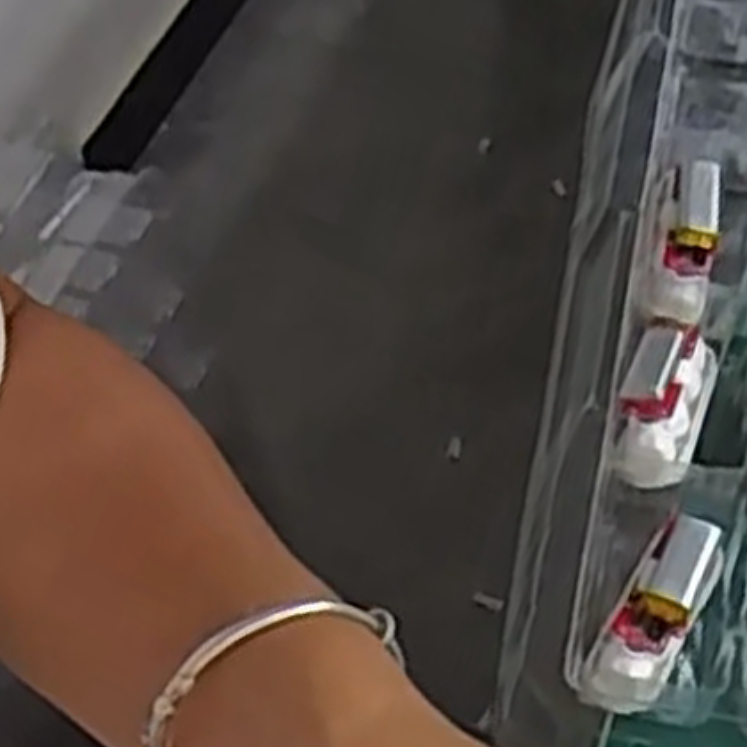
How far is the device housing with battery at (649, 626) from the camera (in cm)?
38.0
